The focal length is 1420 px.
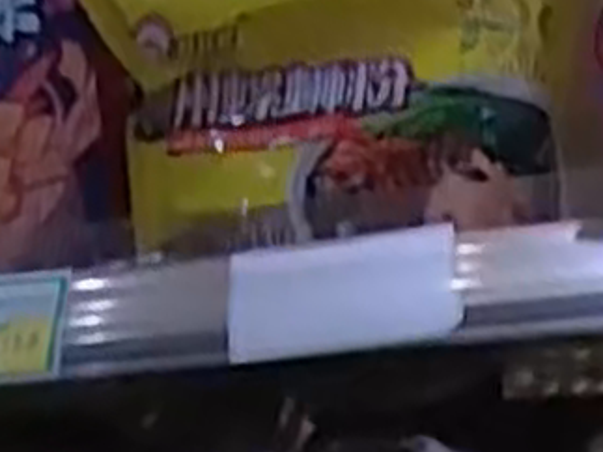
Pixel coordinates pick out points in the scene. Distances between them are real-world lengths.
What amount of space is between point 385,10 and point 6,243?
0.21 m

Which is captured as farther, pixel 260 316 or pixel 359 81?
pixel 359 81

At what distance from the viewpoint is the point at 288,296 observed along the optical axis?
0.45 meters

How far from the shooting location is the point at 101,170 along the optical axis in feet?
2.23

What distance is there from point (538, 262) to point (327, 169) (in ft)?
0.67

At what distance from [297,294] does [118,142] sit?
25.7 cm

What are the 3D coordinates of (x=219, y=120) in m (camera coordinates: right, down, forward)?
(-0.038, -0.049, 0.667)

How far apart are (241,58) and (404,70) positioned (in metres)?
0.07

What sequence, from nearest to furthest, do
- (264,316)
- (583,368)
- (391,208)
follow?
(264,316), (583,368), (391,208)

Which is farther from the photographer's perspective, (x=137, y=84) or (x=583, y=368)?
(x=137, y=84)

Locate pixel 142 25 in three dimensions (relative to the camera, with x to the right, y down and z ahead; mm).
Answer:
(-71, -89, 642)

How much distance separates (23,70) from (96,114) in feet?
0.13

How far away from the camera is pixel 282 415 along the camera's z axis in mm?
501

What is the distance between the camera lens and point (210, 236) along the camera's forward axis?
674 millimetres

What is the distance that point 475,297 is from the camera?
0.44 meters

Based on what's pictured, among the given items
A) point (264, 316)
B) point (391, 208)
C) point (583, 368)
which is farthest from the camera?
point (391, 208)

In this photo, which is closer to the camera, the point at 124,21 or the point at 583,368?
the point at 583,368

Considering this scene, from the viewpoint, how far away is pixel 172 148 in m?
0.67

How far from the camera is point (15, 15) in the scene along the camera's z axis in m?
0.68

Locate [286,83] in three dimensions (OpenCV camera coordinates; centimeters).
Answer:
(-0.7, -6.5, 65.5)

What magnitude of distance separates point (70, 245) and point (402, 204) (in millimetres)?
163

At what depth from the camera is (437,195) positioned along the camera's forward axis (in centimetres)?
62.3

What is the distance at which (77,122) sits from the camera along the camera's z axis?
26.63 inches
